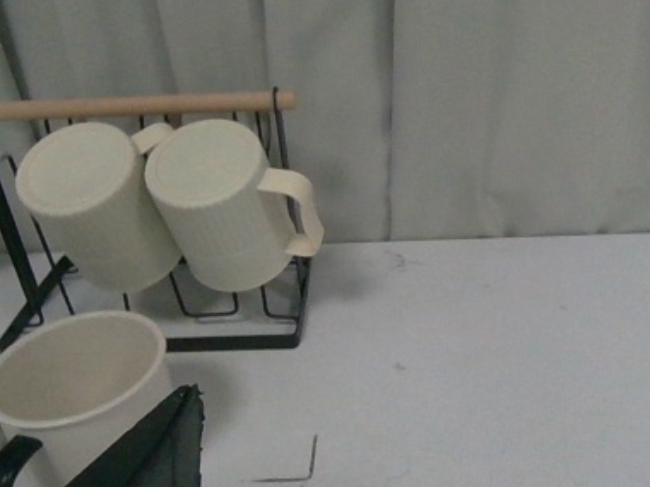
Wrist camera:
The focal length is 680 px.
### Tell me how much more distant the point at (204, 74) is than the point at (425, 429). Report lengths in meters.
0.094 metres

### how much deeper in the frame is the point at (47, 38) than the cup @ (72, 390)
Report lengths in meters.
0.107 metres

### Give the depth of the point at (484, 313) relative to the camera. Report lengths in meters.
0.538 metres

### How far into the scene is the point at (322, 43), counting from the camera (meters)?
0.514 metres

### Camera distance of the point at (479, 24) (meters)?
0.494 metres

